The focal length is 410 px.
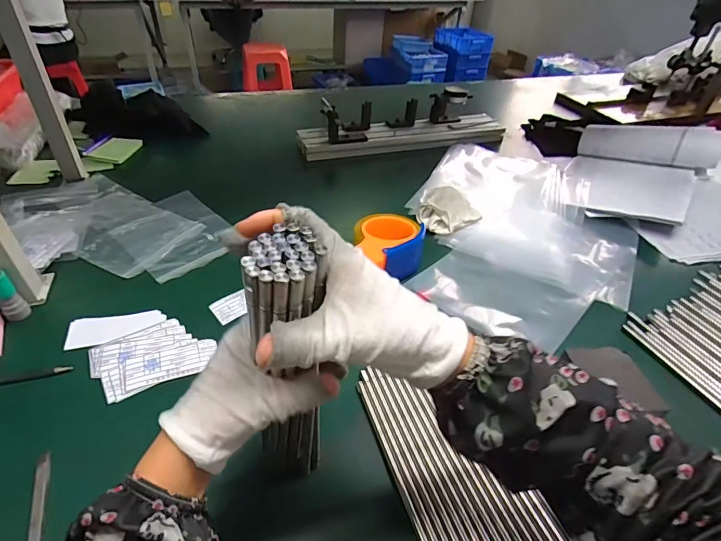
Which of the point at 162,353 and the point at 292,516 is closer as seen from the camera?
the point at 292,516

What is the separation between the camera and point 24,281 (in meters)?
0.477

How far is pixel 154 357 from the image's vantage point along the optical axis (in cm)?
44.9

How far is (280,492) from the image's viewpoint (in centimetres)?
39.8

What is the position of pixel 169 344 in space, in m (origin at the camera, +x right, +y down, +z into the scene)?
(-0.221, 0.086, 0.465)

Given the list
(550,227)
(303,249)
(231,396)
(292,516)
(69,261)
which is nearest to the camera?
(303,249)

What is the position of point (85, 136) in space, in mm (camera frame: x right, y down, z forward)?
(-597, -290, 865)

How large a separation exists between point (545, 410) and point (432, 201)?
1.599 feet

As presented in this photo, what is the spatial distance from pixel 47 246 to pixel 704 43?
150.4 centimetres

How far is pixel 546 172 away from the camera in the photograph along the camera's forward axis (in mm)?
829

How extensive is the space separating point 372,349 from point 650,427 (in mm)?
162

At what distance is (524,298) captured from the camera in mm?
575

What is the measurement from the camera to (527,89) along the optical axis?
1.276 metres

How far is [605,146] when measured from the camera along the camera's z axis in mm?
852

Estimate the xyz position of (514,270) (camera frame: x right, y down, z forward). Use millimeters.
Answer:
(225, 0, 612)

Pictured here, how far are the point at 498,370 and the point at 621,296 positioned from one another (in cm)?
45.2

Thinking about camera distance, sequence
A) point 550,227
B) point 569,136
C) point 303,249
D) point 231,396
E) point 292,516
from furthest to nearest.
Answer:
1. point 569,136
2. point 550,227
3. point 292,516
4. point 231,396
5. point 303,249

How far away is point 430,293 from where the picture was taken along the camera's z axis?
56.7 cm

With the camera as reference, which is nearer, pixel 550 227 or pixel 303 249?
pixel 303 249

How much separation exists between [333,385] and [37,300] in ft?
1.467

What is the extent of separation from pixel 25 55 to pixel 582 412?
2.669 feet

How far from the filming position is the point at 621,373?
0.449 meters

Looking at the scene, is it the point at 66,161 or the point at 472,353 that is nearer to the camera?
the point at 472,353
